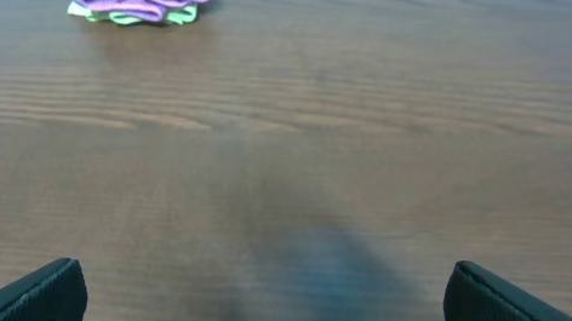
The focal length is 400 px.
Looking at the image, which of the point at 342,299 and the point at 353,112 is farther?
the point at 353,112

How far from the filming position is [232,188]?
0.910 feet

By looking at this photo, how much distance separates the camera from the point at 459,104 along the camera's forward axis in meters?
0.356

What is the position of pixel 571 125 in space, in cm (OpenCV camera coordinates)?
(24.3, -3.0, 34.7)

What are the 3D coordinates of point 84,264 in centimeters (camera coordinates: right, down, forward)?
(-12.1, 6.3, 23.2)

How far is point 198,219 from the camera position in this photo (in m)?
0.259

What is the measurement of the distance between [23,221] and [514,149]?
14.33 inches

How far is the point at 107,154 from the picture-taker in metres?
0.289

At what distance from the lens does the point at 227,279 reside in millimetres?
234

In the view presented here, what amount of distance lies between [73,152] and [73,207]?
0.174ft

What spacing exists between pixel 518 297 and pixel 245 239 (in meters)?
0.190

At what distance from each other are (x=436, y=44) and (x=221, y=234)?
313mm

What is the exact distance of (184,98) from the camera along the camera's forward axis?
33.7 centimetres

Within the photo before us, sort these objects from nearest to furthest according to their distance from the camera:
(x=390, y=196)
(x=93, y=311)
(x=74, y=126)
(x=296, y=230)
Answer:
1. (x=93, y=311)
2. (x=296, y=230)
3. (x=390, y=196)
4. (x=74, y=126)

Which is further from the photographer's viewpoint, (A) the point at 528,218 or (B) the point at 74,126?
(B) the point at 74,126

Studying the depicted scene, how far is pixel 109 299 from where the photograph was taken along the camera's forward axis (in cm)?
22.0

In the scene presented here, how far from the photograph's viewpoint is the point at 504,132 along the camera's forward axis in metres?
0.335

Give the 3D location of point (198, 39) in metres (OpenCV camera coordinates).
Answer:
(-0.092, -0.126, 0.400)

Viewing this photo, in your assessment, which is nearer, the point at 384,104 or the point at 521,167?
the point at 521,167

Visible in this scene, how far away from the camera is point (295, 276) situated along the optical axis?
23.8cm

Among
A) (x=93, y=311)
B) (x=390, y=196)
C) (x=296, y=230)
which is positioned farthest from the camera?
(x=390, y=196)

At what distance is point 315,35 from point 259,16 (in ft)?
0.235

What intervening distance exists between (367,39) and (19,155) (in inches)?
13.44
